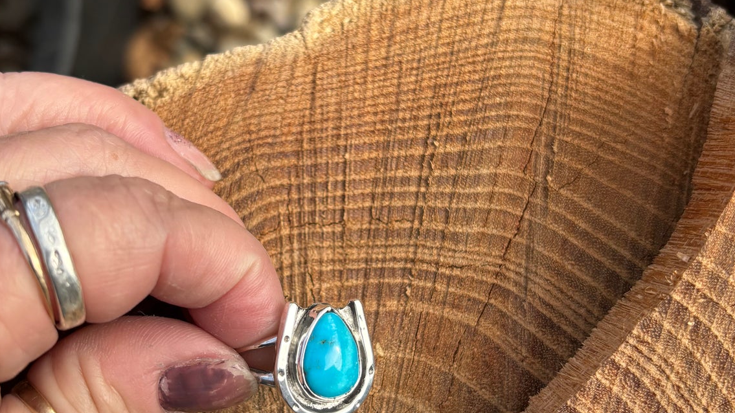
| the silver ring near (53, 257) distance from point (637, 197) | 93 mm |
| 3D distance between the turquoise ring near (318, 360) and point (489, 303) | 30 mm |
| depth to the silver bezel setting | 198 mm |
